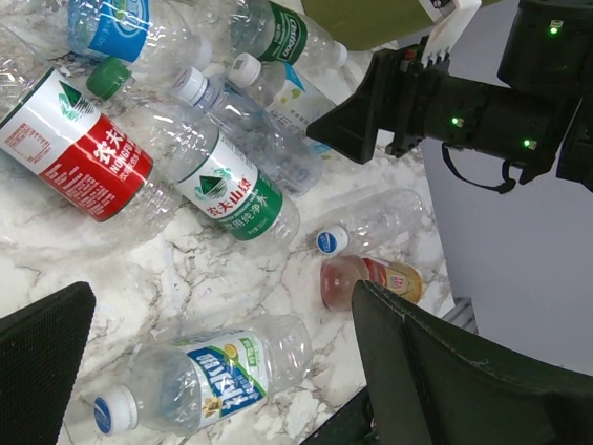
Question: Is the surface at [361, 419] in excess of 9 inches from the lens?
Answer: yes

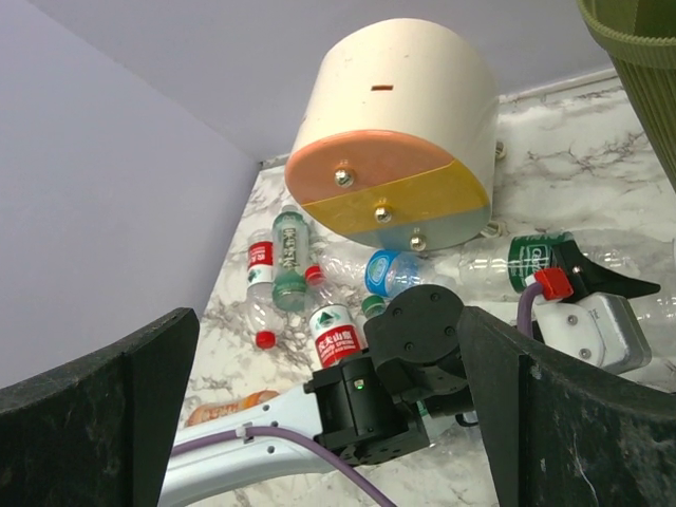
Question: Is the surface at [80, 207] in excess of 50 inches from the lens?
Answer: no

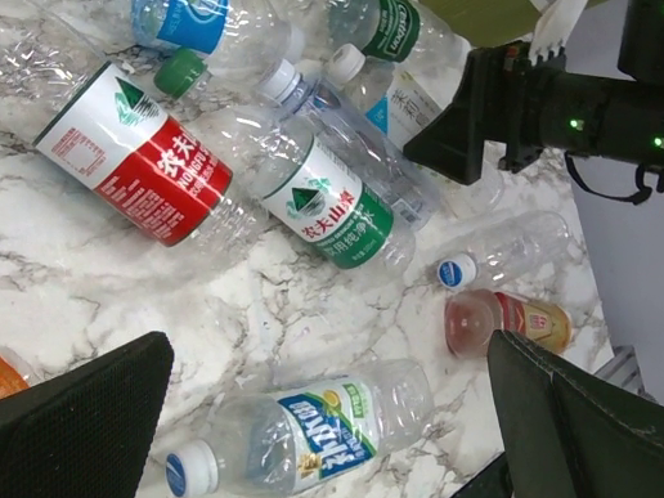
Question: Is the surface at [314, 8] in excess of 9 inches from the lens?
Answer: yes

